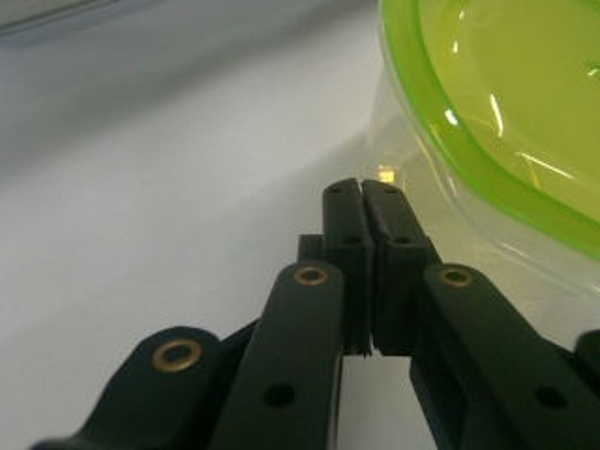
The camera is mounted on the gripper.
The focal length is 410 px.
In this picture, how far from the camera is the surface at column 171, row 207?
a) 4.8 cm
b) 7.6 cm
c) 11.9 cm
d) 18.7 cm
c
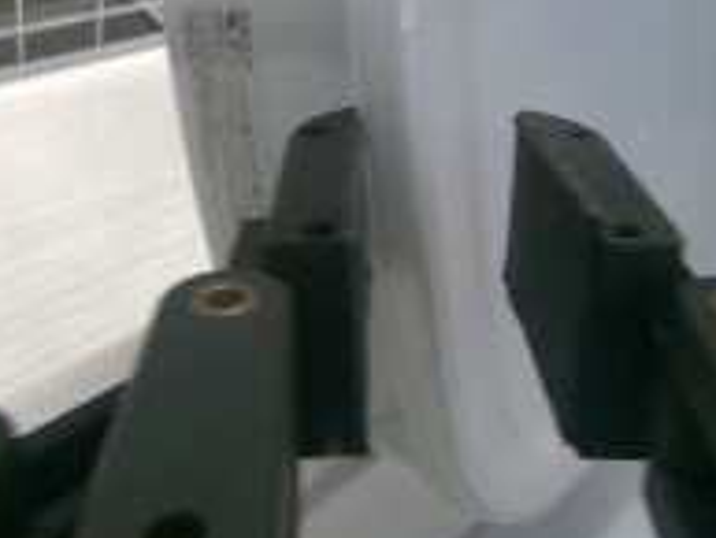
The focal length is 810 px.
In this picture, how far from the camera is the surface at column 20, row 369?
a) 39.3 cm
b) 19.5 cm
a
